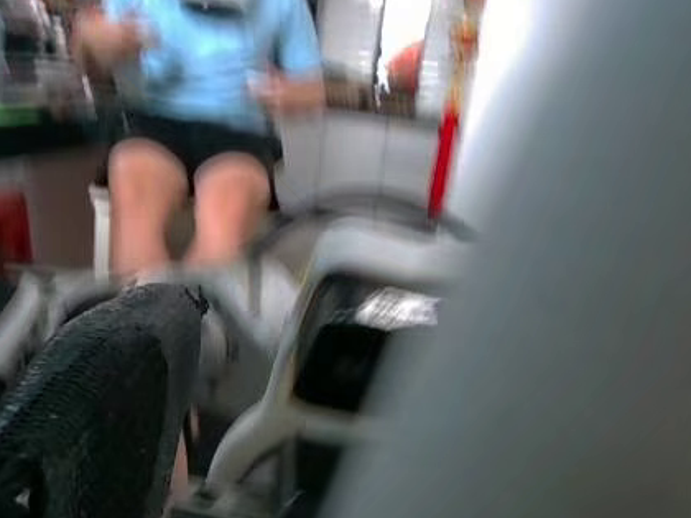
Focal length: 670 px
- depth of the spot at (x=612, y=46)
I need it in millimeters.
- about 134mm
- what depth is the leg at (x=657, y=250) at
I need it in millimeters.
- about 118mm
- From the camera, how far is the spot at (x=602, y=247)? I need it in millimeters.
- about 123mm
